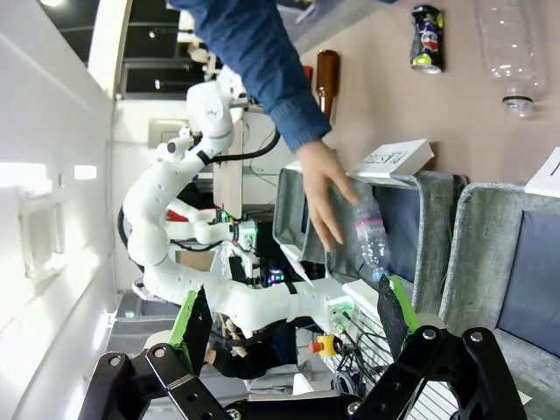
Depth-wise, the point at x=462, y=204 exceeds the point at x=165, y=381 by 0.23m.
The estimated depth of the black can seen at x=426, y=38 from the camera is 0.40m.
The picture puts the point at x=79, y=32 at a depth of 4.01m.
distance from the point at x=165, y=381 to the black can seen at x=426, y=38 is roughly 0.53m
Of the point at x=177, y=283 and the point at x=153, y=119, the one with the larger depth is the point at x=153, y=119.
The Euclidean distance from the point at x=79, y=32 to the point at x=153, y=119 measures 2.20m.
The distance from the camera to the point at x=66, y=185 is 3.00m.
